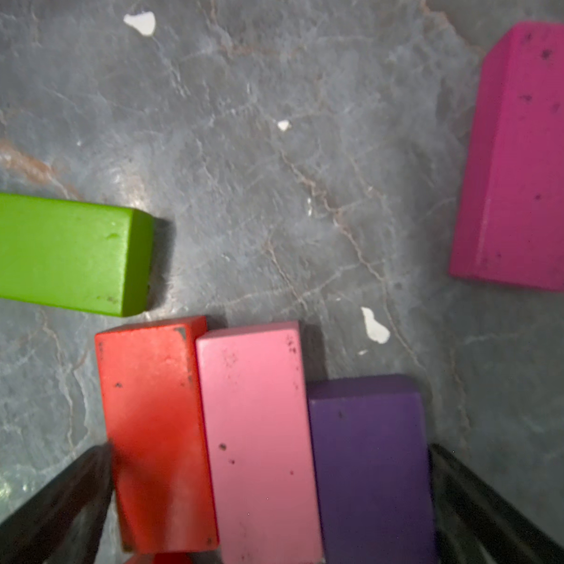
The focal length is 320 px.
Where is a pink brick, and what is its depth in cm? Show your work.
Location: (254, 429)
Edges: (208, 453), (311, 441)
Size in pixels = √((311 - 208)² + (453 - 441)²) = 104 px
Real size ≈ 2.8 cm
Distance from the camera = focal length × real size / size in pixels = 320 × 2.8 / 104 = 8.6 cm
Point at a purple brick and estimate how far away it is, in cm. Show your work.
Location: (366, 464)
Edges: (316, 478), (428, 466)
Size in pixels = √((428 - 316)² + (478 - 466)²) = 113 px
Real size ≈ 2.9 cm
Distance from the camera = focal length × real size / size in pixels = 320 × 2.9 / 113 = 8.2 cm
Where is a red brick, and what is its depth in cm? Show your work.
Location: (156, 429)
Edges: (108, 441), (204, 432)
Size in pixels = √((204 - 108)² + (441 - 432)²) = 96 px
Real size ≈ 2.8 cm
Distance from the camera = focal length × real size / size in pixels = 320 × 2.8 / 96 = 9.3 cm
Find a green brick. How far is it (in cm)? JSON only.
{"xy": [40, 249], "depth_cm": 9.1}
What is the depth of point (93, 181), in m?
0.104
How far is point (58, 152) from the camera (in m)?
0.105
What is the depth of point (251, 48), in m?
0.098
